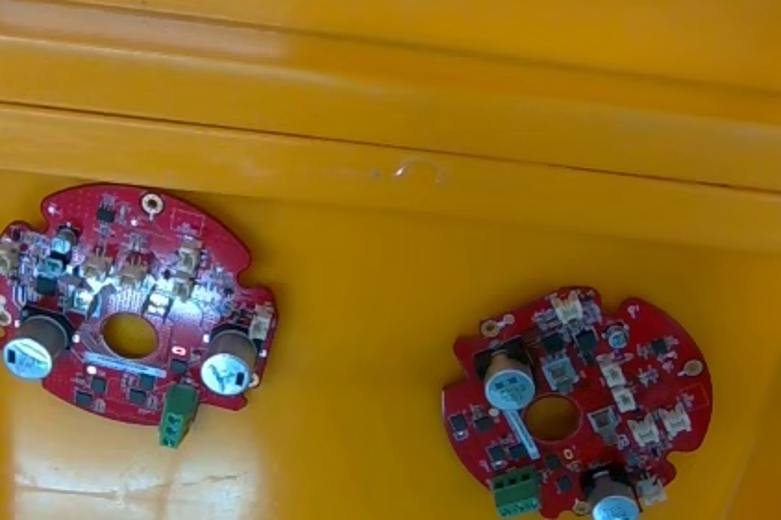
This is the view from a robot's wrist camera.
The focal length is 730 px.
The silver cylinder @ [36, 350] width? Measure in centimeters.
Roughly 1.4 cm.

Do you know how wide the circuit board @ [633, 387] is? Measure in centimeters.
Maybe 9.2 cm.

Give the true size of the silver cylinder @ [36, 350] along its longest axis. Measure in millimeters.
I'd say 21 mm.

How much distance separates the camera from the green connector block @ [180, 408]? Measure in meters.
About 0.246 m from the camera.

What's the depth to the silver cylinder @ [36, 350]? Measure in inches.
Roughly 8.9 in from the viewpoint.

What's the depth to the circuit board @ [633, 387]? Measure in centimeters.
Depth: 24.7 cm.

